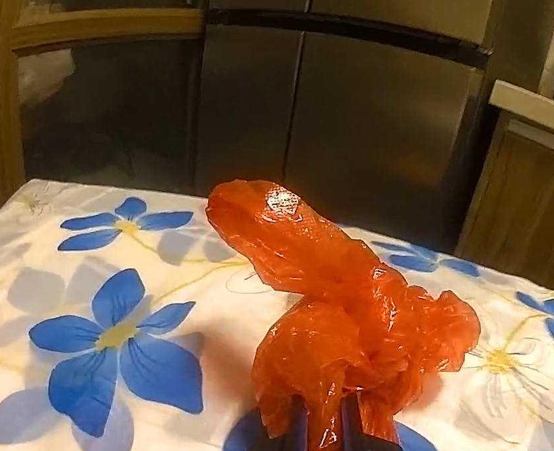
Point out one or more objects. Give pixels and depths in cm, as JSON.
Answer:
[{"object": "crumpled red bag", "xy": [348, 320], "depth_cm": 12.9}]

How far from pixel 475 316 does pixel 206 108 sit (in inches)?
39.69

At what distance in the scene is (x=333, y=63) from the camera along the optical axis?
2.511 feet

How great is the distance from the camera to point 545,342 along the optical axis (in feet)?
0.742

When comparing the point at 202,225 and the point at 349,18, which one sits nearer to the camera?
the point at 202,225

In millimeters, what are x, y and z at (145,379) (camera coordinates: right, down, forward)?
(-61, 67, 170)

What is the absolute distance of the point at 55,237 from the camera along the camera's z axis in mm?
275

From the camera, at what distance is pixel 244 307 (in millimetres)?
229

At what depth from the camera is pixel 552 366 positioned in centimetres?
20.4

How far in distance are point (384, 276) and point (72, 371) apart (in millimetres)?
145

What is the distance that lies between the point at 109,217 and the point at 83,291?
0.333 ft

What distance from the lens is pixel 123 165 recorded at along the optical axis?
3.662 feet

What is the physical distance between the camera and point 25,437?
13.0 centimetres

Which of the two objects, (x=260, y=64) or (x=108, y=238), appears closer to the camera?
(x=108, y=238)

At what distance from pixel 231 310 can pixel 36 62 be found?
89.3 cm

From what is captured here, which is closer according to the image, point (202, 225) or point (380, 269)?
point (380, 269)

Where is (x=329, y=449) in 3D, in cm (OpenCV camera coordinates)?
(1.4, 6.1, 10.0)

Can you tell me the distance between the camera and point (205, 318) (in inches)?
8.47
